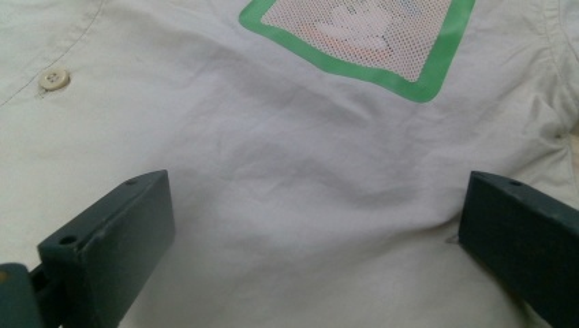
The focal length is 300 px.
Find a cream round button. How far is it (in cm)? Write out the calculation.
Position in the image: (53, 81)
Edges: (40, 79), (68, 79)
Apparent size = 68 - 40 = 28 px
True size: about 1.1 cm
Depth = focal length * true size / apparent size = 300 * 1.1 / 28 = 11.8 cm
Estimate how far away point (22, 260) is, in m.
0.087
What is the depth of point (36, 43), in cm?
12.7
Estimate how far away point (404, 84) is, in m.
0.117
